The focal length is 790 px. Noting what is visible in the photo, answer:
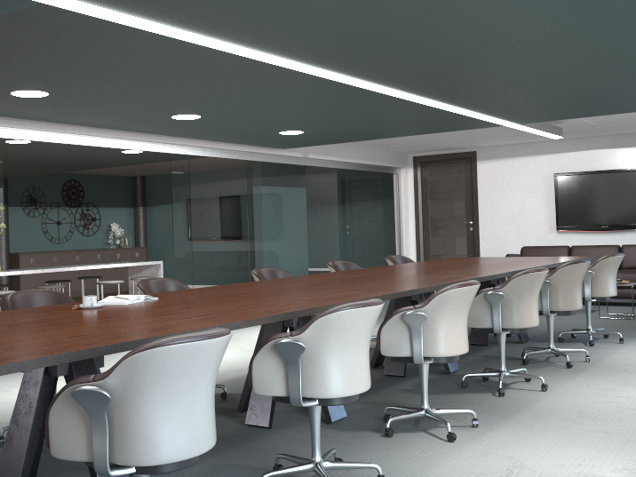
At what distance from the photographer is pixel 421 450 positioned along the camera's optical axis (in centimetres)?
371

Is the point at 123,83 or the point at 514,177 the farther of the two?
the point at 514,177

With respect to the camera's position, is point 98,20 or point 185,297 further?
point 185,297

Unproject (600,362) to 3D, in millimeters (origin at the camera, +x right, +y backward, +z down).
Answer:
(2060, -5897, 909)

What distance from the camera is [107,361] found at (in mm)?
6543

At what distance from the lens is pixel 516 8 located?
3.67 m

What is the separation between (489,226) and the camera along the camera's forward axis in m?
11.8

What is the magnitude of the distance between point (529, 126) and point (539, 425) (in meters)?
4.83

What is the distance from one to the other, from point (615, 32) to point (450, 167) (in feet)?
26.1

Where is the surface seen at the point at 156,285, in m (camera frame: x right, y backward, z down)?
(-1.04, -5.06, 0.30)

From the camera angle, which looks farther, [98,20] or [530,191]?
[530,191]

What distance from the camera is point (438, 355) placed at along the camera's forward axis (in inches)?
153

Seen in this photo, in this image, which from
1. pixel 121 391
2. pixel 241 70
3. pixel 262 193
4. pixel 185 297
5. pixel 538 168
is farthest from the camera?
pixel 538 168

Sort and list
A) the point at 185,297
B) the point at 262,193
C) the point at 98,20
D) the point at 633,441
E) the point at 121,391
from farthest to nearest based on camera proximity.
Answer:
1. the point at 262,193
2. the point at 185,297
3. the point at 633,441
4. the point at 98,20
5. the point at 121,391

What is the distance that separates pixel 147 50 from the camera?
4158 mm

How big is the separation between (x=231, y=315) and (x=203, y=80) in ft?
7.69

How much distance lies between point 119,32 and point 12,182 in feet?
33.8

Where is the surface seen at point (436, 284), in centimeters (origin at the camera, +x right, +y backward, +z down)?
(67, -453, 26)

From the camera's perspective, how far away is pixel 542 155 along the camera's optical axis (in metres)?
11.4

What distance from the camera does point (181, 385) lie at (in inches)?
86.9

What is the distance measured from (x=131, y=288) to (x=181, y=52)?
6.78 meters

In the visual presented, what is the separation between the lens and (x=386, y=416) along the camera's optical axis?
4229mm

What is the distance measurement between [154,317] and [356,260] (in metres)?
8.14
